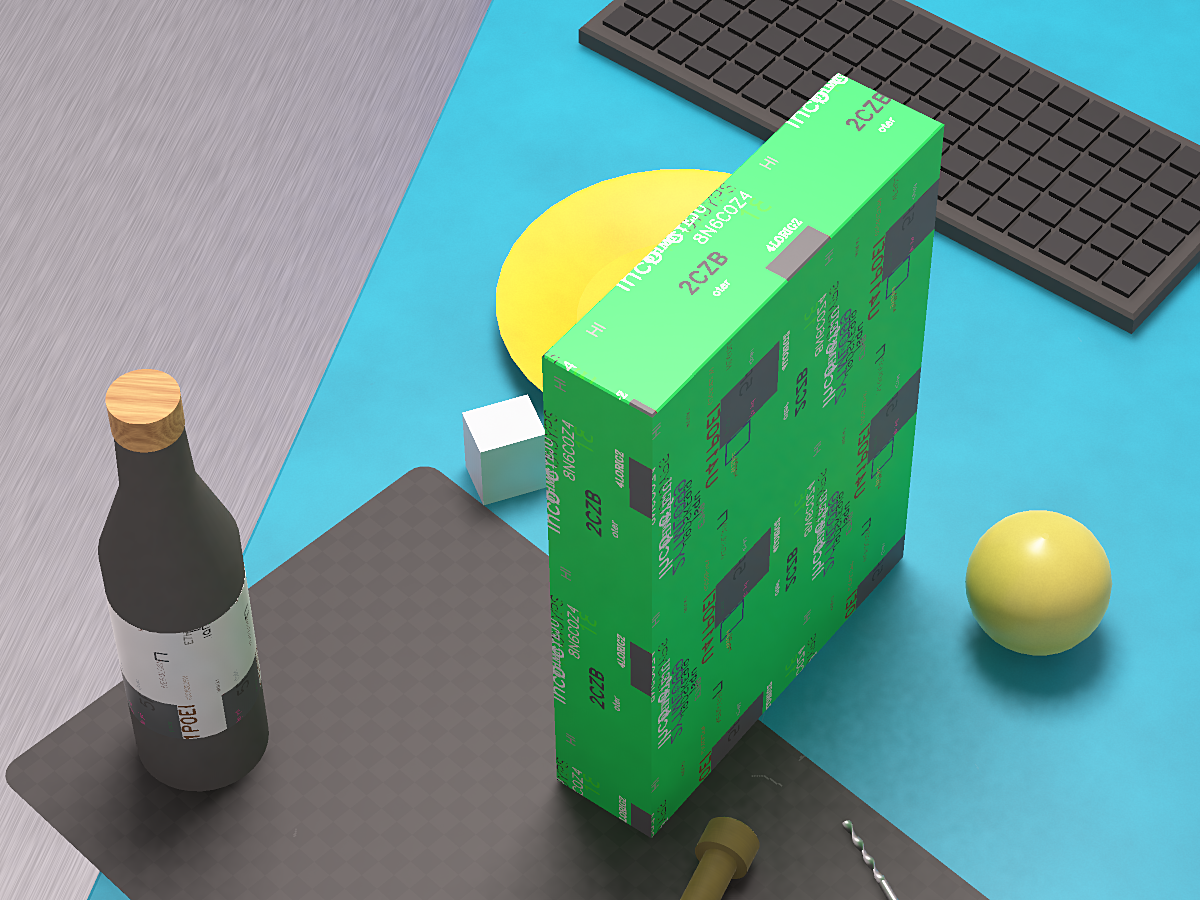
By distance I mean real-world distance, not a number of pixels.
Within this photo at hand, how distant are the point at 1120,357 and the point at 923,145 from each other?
0.339 metres

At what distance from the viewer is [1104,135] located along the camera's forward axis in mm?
1685

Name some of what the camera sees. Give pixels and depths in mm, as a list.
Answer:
- keyboard (1004,115): 1696 mm
- ball (1038,582): 1433 mm

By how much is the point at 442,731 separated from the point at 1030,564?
277 mm

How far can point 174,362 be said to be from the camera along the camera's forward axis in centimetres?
273.2

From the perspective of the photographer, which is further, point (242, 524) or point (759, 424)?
point (242, 524)

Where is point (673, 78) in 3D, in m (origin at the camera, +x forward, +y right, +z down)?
(1.725, 0.040, -0.201)

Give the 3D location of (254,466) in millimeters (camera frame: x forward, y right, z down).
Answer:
(2654, -287, 14)

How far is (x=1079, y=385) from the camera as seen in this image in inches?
62.64

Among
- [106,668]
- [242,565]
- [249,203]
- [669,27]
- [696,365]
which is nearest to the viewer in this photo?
[696,365]

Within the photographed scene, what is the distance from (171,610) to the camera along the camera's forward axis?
4.383ft

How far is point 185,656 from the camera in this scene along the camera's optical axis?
4.462ft

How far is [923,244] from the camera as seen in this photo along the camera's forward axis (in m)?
1.351

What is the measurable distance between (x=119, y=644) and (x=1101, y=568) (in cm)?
44.1

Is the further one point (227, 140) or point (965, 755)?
point (227, 140)

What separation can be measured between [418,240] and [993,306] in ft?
0.982

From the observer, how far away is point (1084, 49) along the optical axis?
1756 mm

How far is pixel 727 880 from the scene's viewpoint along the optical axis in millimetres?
1382
